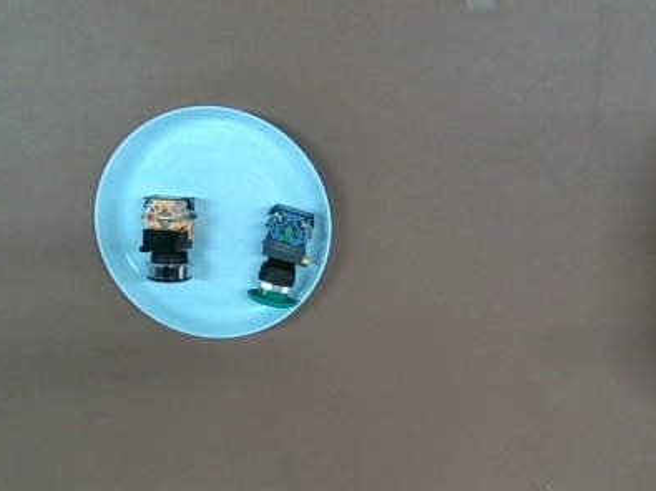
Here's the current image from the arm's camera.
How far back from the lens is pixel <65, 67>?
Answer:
Around 521 millimetres
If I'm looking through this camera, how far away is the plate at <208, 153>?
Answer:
Around 524 millimetres
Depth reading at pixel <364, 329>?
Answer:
Around 546 millimetres
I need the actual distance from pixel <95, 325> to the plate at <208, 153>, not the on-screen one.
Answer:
Around 177 millimetres
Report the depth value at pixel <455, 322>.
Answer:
Around 541 millimetres
